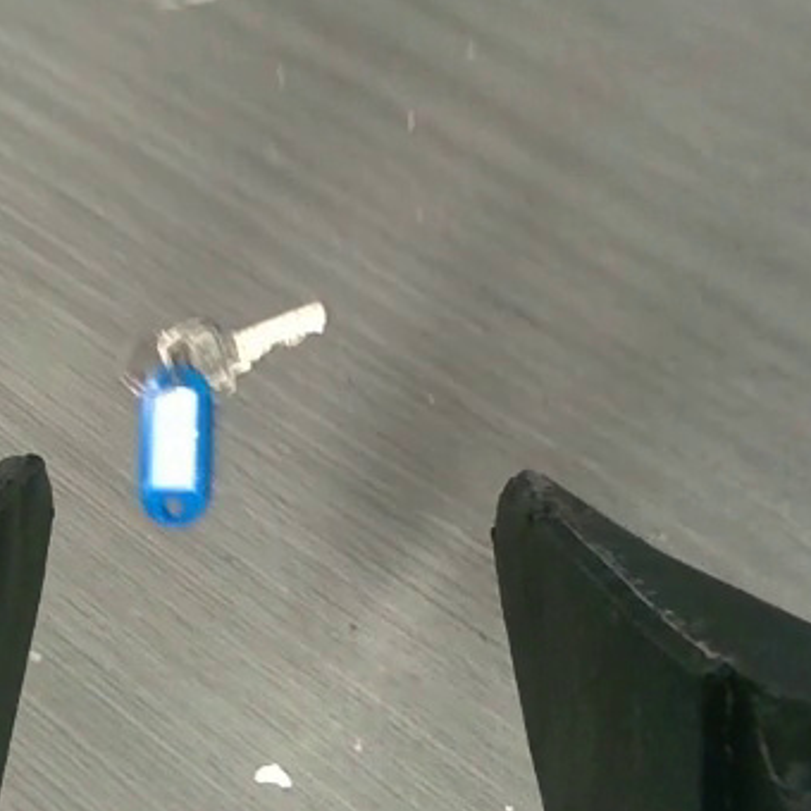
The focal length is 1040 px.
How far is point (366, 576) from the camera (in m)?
0.301
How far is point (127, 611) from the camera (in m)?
0.317
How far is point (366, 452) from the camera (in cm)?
30.4
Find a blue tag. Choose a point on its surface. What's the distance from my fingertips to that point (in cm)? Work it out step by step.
Where the fingertips would meet: pixel (267, 494), depth ≈ 14.9 cm
Blue tag: pixel (177, 401), depth ≈ 31.3 cm
Ahead = object depth − fingertip depth = 31.3 − 14.9 = 16.4 cm
Right of the fingertips ≈ -3.0 cm
Down from the fingertips ≈ -0.8 cm
Straight-line distance = √(ahead² + right² + down²) = √(16.4² + (-3.0)² + (-0.8)²) = 16.7 cm
